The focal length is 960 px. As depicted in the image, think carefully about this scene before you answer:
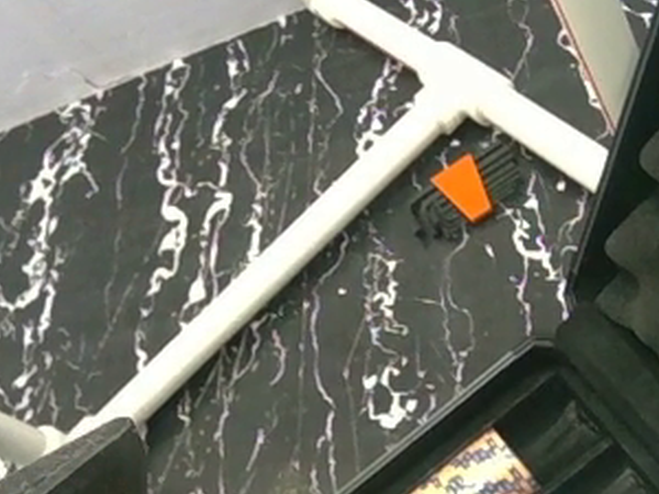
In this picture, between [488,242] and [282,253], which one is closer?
[488,242]

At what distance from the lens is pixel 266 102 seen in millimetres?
764

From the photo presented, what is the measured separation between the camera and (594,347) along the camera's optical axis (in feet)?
1.456

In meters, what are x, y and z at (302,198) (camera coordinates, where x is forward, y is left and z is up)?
(0.687, 0.018, 0.033)

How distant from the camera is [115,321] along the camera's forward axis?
2.357 feet

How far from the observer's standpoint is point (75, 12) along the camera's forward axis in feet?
2.711

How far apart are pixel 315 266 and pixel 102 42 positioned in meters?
0.332

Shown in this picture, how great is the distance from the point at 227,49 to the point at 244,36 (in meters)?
0.018

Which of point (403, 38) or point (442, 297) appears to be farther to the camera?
point (403, 38)

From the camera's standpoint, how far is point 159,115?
82.5 centimetres

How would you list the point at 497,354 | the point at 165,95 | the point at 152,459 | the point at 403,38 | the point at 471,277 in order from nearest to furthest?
1. the point at 497,354
2. the point at 471,277
3. the point at 152,459
4. the point at 403,38
5. the point at 165,95

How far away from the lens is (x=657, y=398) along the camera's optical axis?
41.3cm

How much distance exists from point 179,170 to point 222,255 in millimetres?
112

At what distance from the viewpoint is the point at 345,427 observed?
22.25 inches

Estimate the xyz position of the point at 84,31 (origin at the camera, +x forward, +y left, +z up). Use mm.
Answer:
(843, 204, 180)

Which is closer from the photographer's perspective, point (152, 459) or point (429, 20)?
point (152, 459)

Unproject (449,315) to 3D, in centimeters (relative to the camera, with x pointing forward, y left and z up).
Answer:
(56.9, -7.3, -4.1)

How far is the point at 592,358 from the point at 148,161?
465 mm

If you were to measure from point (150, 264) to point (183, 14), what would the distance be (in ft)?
0.738

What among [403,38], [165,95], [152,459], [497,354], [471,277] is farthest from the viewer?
[165,95]

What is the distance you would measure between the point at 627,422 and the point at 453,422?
0.300 feet

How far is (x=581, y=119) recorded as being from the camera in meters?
0.599

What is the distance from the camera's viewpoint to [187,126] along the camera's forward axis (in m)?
0.799
